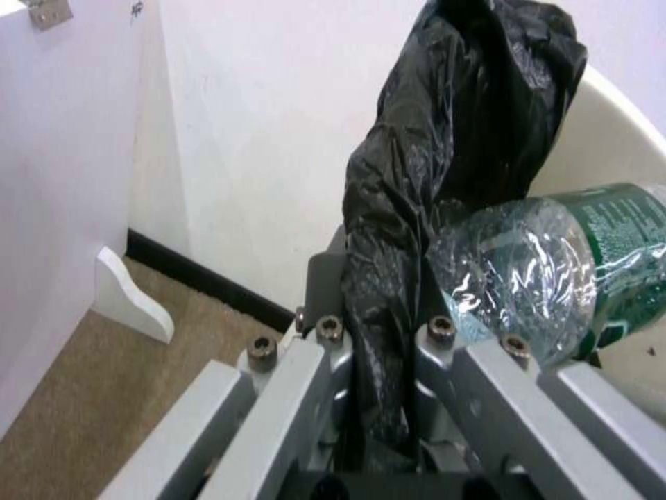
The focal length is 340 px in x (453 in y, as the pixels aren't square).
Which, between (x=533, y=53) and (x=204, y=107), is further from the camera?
(x=204, y=107)

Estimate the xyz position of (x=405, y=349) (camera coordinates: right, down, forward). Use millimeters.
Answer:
(20, 21, 93)

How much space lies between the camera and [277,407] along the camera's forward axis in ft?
0.225

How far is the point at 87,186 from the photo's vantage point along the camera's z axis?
0.442m

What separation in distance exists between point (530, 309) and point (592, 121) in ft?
0.320

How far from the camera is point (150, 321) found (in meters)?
0.592

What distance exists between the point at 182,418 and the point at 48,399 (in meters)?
0.584

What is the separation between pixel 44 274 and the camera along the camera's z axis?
409 mm

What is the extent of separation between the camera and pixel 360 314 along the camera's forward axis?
0.093 metres

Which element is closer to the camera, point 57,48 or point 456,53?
point 456,53

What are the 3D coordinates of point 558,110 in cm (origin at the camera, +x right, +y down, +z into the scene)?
(9.5, -4.4, 14.2)

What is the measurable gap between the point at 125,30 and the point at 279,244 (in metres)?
0.338

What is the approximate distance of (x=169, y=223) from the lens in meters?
0.639

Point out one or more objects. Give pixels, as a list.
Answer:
- green-labelled clear bottle (555, 264)
- black bag (451, 125)

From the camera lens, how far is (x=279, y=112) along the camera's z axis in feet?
1.713

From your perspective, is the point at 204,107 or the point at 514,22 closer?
the point at 514,22

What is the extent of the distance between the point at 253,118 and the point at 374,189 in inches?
18.44

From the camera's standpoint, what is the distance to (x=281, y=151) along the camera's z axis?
552 mm
